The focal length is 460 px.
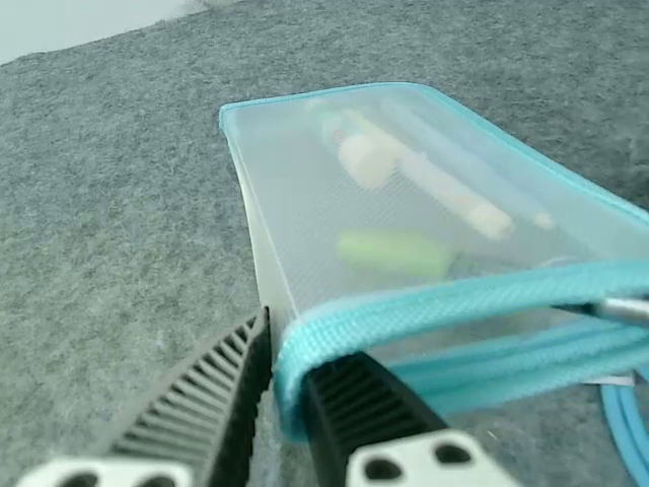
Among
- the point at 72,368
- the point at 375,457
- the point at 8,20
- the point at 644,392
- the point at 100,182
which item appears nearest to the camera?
the point at 375,457

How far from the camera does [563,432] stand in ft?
0.56

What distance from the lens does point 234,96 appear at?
0.31m

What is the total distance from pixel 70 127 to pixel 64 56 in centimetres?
9.5

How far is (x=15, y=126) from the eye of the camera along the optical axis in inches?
12.43

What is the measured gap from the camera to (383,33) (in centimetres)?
33.6

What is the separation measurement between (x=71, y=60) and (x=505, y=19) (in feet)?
1.08

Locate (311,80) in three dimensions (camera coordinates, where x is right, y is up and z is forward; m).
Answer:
(-0.007, 0.111, 0.313)

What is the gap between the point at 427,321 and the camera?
0.11 m

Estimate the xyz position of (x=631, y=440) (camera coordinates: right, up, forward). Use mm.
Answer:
(112, -72, 166)

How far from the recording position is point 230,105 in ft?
0.97

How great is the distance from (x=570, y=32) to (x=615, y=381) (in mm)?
246

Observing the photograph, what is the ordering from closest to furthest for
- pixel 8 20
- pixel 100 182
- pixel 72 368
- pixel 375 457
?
pixel 375 457 < pixel 72 368 < pixel 100 182 < pixel 8 20

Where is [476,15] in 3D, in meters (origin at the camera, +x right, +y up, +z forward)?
(0.113, 0.167, 0.337)

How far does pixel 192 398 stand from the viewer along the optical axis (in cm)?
9.1

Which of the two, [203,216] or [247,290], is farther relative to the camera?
[203,216]

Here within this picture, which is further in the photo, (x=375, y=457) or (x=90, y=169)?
(x=90, y=169)

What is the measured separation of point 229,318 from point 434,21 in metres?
0.27

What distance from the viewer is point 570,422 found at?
0.565ft

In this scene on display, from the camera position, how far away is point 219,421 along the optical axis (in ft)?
0.28

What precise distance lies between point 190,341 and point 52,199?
136 millimetres

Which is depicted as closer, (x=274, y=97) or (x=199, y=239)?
(x=199, y=239)

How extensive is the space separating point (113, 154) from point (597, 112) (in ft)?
0.96
